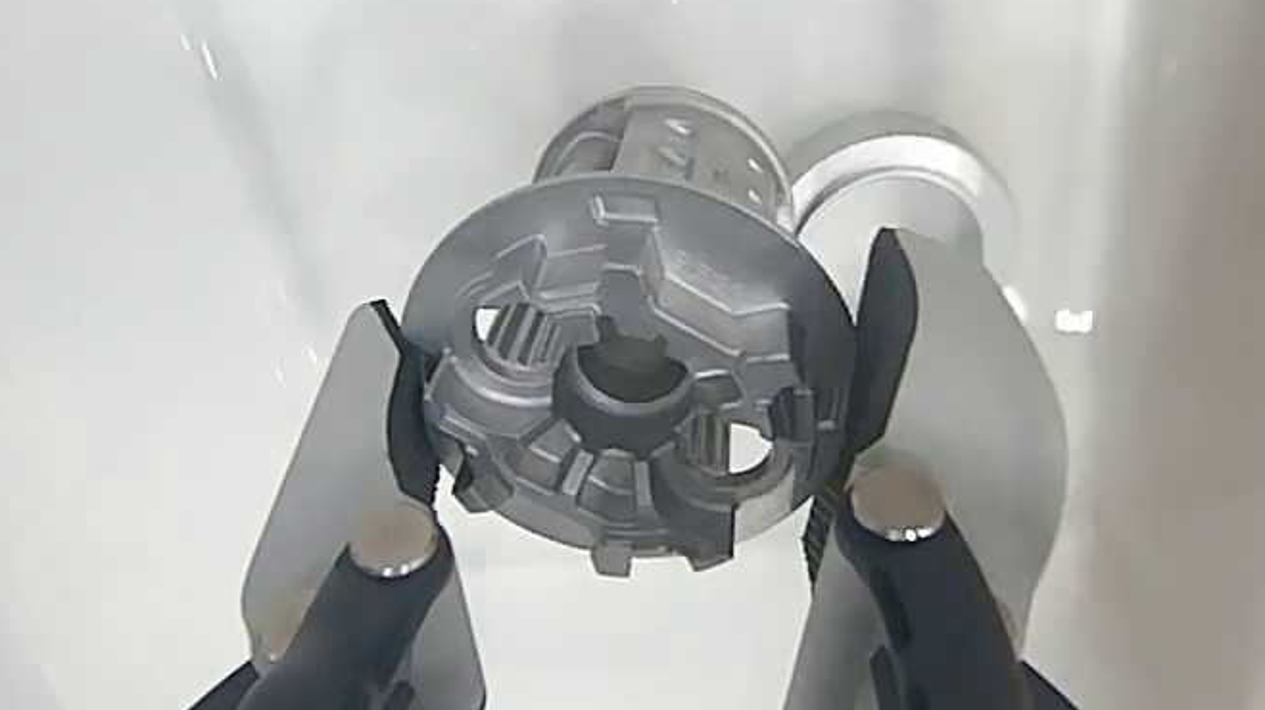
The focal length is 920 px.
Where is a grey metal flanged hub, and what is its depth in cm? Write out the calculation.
Location: (636, 346)
Edge pixels: (432, 436), (814, 261)
Size in pixels = √((814 - 432)² + (436 - 261)²) = 420 px
Real size ≈ 4.9 cm
Distance from the camera = focal length · real size / size in pixels = 920 · 4.9 / 420 = 10.7 cm
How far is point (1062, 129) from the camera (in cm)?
17.8
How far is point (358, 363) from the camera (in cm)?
10.8
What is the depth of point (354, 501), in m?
0.094
